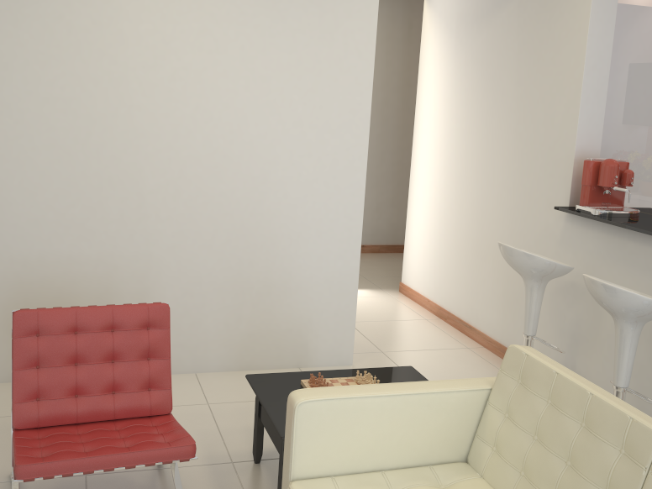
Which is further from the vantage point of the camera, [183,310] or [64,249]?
[183,310]

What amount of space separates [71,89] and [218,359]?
75.8 inches

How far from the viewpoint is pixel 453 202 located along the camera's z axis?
620 centimetres

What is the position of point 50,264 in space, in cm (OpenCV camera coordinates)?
(-164, 12, 438)

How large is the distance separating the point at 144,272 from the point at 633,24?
3.53m

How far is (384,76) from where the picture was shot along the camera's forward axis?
8445 millimetres

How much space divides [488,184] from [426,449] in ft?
10.3

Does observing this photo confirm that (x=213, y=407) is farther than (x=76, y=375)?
Yes

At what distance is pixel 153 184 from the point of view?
447 centimetres

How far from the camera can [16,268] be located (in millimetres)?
4319

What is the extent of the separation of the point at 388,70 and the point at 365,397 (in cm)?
624

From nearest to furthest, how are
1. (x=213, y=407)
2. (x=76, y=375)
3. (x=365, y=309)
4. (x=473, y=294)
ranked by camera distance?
(x=76, y=375)
(x=213, y=407)
(x=473, y=294)
(x=365, y=309)

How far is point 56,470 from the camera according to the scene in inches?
111

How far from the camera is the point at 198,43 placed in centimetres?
438

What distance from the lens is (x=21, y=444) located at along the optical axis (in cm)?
302

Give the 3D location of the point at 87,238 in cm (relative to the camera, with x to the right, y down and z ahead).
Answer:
(-143, -4, 442)

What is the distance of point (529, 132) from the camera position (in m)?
5.18

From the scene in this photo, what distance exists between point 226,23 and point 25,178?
150 cm

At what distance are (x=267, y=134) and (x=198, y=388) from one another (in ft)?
5.34

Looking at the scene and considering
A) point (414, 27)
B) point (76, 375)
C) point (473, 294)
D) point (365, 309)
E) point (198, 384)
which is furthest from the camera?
point (414, 27)

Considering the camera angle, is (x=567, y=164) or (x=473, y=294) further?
(x=473, y=294)

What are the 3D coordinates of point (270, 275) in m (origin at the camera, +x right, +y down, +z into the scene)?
(-0.36, 0.20, 4.85)

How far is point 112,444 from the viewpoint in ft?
9.91
